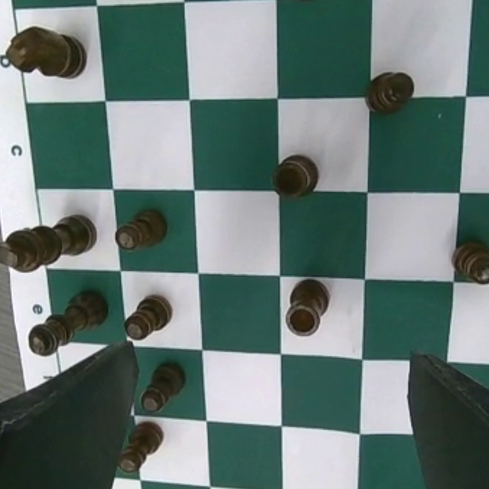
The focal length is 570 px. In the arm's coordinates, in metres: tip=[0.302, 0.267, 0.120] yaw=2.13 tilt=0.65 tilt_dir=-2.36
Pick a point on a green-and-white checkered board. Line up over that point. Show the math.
Green-and-white checkered board: at (217, 75)
Where the gripper would land: (307, 289)
Offset right in the picture ≈ -0.040 m
Offset up in the picture ≈ 0.084 m
Picture right, in the arm's axes = (cos(yaw), sin(yaw)) = (cos(2.13), sin(2.13)) = (-0.531, 0.848)
Picture up, in the arm's axes = (-sin(yaw), cos(yaw)) = (-0.848, -0.531)
Move = offset right * picture right + offset up * picture up = -0.040 * (-0.531, 0.848) + 0.084 * (-0.848, -0.531) = (-0.050, -0.079) m
Goal = tip + move = (0.302, 0.267) + (-0.050, -0.079) = (0.252, 0.188) m
Distance to move = sqrt((-0.050)^2 + (-0.079)^2) = 0.093 m
Lined up already (within 0.02 m)? 0.093 >= 0.02, so no
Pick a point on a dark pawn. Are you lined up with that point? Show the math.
Dark pawn: at (85, 313)
Where the gripper would land: (307, 289)
Offset right in the picture ≈ -0.099 m
Offset up in the picture ≈ -0.016 m
Picture right, in the arm's axes = (cos(yaw), sin(yaw)) = (cos(2.13), sin(2.13)) = (-0.531, 0.848)
Picture up, in the arm's axes = (-sin(yaw), cos(yaw)) = (-0.848, -0.531)
Move = offset right * picture right + offset up * picture up = -0.099 * (-0.531, 0.848) + (-0.016) * (-0.848, -0.531) = (0.066, -0.075) m
Goal = tip + move = (0.302, 0.267) + (0.066, -0.075) = (0.368, 0.192) m
Distance to move = sqrt(0.066^2 + (-0.075)^2) = 0.100 m
Lined up (within 0.02 m)? 0.100 >= 0.02, so no
